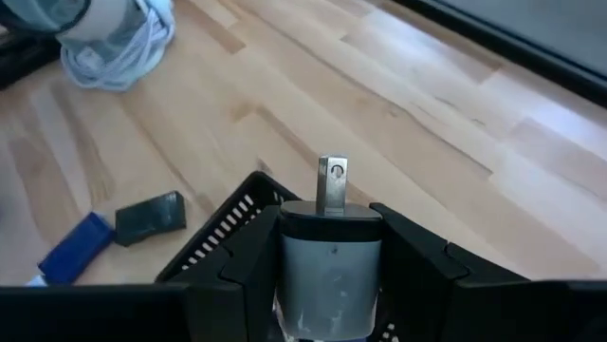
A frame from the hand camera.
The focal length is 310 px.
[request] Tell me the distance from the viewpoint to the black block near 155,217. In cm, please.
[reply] 28.3 centimetres.
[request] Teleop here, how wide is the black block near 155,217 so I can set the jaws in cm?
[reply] 3.4 centimetres.
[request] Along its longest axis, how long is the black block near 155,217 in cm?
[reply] 6.4 centimetres.
